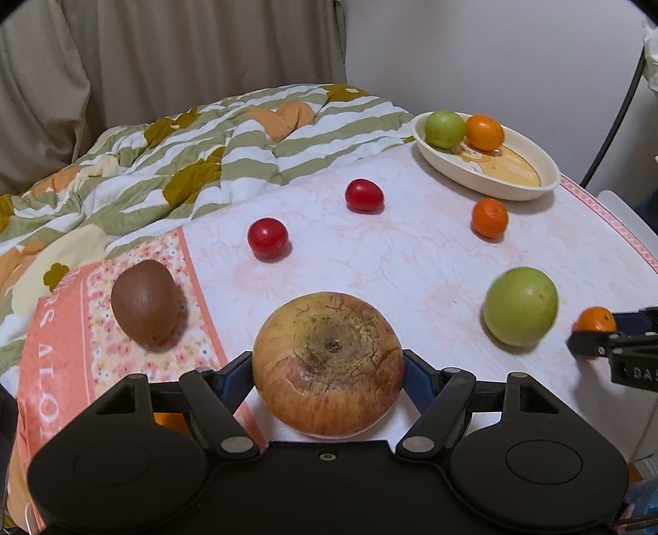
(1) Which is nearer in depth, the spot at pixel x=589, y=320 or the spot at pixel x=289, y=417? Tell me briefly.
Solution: the spot at pixel x=289, y=417
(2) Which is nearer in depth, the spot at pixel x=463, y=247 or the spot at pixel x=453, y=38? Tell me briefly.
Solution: the spot at pixel x=463, y=247
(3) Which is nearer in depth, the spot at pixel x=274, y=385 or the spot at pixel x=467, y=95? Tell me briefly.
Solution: the spot at pixel x=274, y=385
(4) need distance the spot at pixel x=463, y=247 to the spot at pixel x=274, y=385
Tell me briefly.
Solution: It's about 20.3 centimetres.
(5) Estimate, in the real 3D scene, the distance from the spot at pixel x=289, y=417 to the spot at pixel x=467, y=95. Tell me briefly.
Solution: 105.3 centimetres
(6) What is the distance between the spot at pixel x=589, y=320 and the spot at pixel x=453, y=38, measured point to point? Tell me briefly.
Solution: The distance is about 98.1 centimetres.
